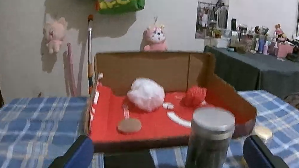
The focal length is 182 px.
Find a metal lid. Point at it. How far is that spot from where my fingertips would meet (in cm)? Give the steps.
Where the fingertips would meet: at (167, 132), depth ≈ 13.1 cm
Metal lid: at (213, 119), depth ≈ 22.8 cm
Ahead = object depth - fingertip depth = 22.8 - 13.1 = 9.7 cm
Right of the fingertips ≈ 5.9 cm
Down from the fingertips ≈ 1.0 cm
Straight-line distance = √(ahead² + right² + down²) = √(9.7² + 5.9² + 1.0²) = 11.4 cm
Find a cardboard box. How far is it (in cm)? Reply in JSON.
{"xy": [229, 91], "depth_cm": 47.6}
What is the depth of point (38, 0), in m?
1.011
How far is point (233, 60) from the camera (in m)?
1.109
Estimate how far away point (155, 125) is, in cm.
42.1
